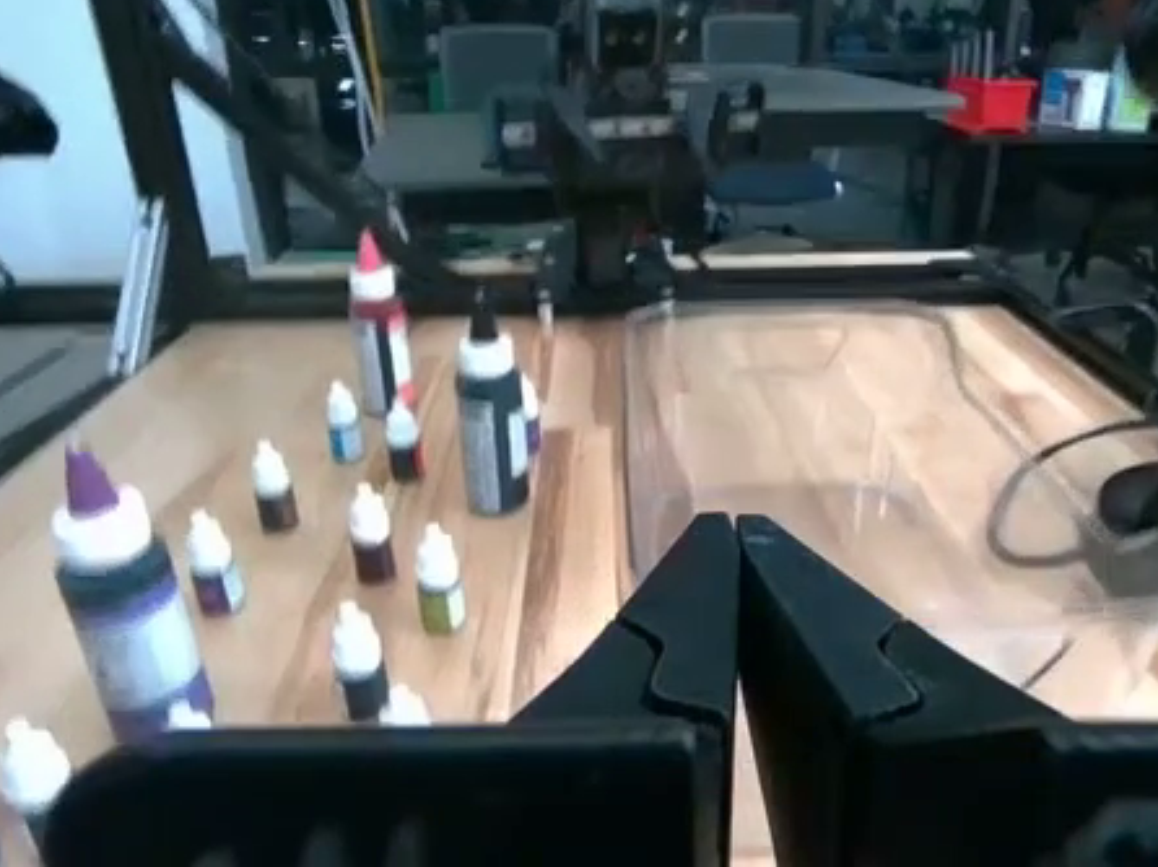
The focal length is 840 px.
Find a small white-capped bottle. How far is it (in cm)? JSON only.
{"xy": [442, 603], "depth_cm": 37.0}
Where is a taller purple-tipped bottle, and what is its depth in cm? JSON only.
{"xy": [118, 585], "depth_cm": 28.7}
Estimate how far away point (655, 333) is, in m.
0.686
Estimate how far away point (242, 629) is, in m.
0.372
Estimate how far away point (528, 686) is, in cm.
34.7
